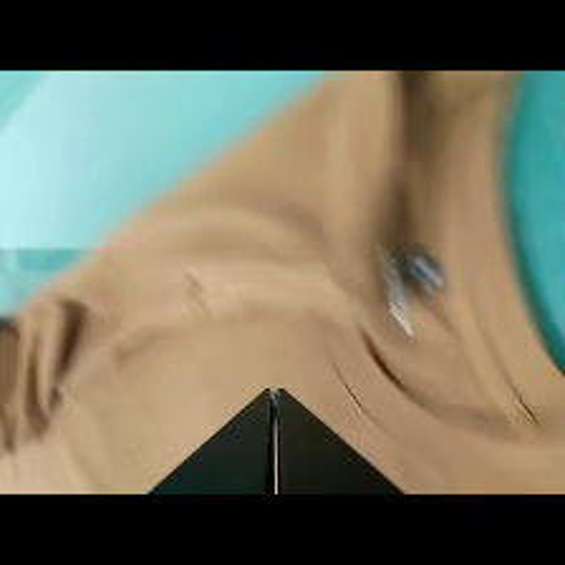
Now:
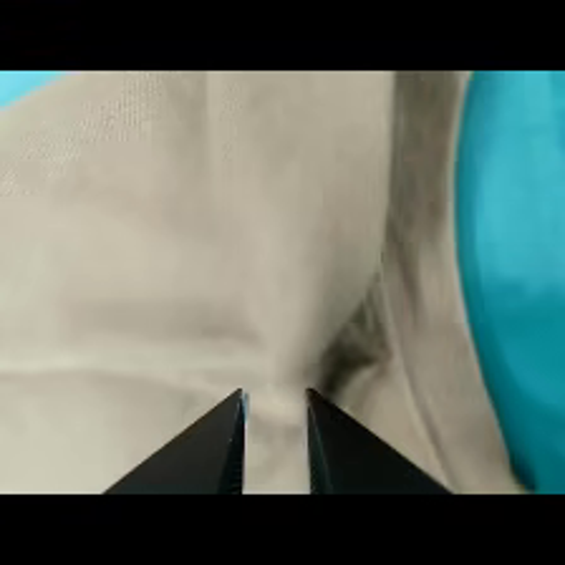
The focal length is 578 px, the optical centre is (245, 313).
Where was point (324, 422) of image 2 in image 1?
on the gripper
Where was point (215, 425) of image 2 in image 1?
on the gripper
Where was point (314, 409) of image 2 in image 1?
on the gripper
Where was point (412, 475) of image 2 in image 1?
on the gripper
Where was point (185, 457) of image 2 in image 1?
on the gripper
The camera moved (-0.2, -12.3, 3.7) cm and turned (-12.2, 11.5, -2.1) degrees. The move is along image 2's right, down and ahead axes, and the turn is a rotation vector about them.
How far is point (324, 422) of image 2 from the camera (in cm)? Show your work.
Same point in image 1: it moves with the camera, so can't triangulate
Estimated depth ~ 13.9 cm
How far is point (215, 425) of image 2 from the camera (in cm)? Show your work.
Same point in image 1: it moves with the camera, so can't triangulate
Estimated depth ~ 13.8 cm
